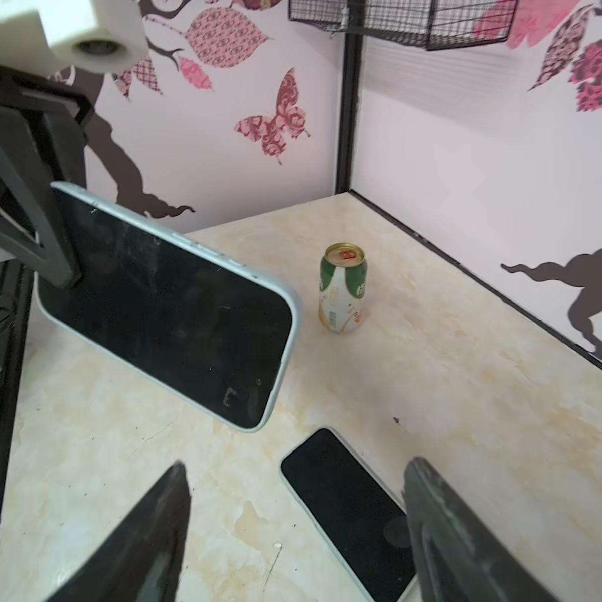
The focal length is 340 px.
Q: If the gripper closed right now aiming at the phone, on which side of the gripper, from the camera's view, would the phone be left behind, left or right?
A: left
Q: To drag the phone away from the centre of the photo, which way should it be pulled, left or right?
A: left
